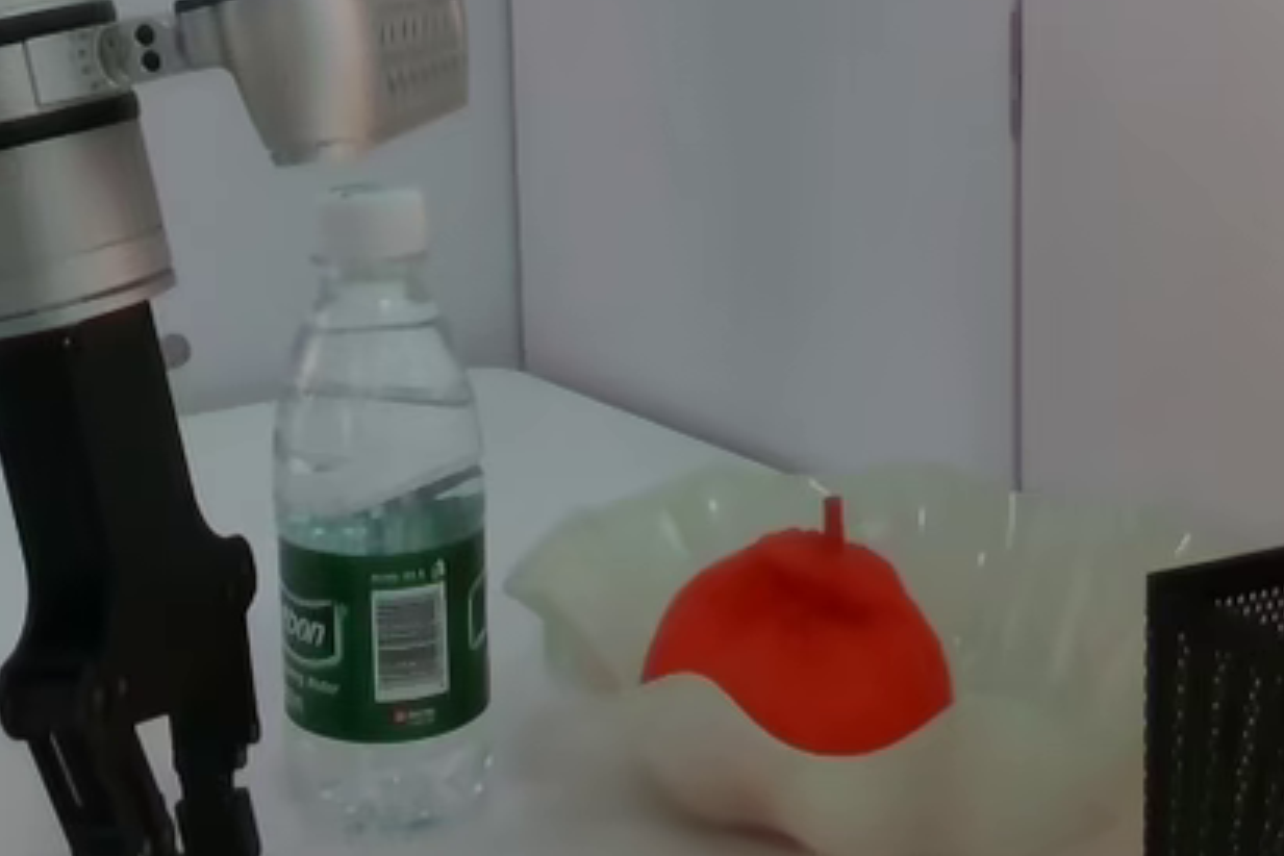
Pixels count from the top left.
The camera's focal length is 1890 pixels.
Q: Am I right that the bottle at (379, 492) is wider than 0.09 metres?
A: No
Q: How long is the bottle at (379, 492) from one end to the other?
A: 18 centimetres
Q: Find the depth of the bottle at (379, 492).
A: 52 centimetres
